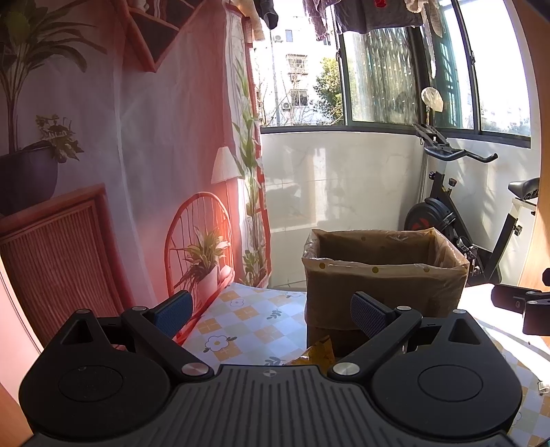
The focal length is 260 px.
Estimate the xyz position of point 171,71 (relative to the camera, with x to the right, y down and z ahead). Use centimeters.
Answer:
(-25.0, -40.6, 51.2)

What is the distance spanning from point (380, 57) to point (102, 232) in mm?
2075

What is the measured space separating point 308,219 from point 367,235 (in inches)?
41.95

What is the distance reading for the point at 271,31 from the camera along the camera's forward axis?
1.256m

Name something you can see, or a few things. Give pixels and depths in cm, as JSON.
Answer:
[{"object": "printed backdrop", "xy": [137, 155], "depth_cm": 45.0}, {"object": "yellow snack packet", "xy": [317, 352], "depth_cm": 40.0}, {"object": "flowered tablecloth", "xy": [247, 320], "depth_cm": 62.9}, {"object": "brown cardboard box", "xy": [384, 275], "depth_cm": 37.6}]

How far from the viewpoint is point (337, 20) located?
1.026 m

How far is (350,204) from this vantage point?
1651 millimetres

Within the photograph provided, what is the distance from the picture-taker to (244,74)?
1.026 m

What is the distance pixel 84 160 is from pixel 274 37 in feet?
5.002

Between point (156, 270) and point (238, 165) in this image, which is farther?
point (238, 165)

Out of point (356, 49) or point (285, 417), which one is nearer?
point (285, 417)

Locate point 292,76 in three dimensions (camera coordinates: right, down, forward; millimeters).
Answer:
(135, -1004, 1422)

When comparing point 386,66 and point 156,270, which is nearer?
point 156,270

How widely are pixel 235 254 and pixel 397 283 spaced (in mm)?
707

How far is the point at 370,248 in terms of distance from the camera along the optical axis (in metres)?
0.552

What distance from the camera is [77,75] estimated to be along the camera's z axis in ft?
0.875

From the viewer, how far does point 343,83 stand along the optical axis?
1.476m

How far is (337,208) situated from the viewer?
1.639 meters
